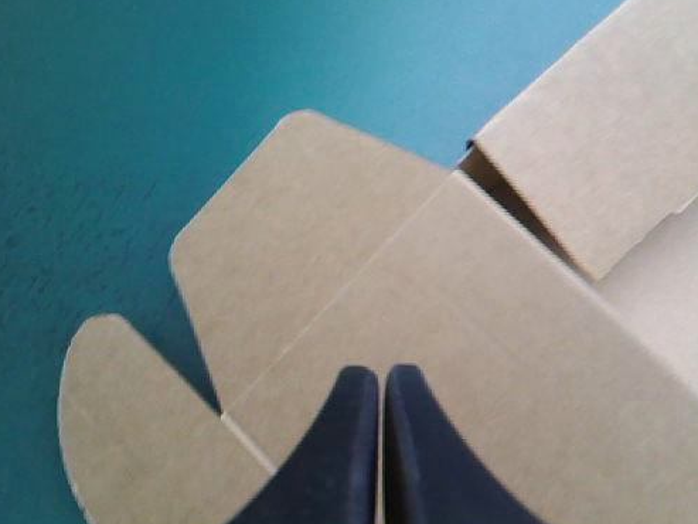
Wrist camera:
[INFO] the point at (371, 129) depth value: 47.0 cm
[INFO] the point at (399, 48) camera range: 49.0 cm
[INFO] est. distance the point at (414, 468) to the point at (371, 129): 40.0 cm
[INFO] camera depth of the point at (414, 468): 8.7 cm
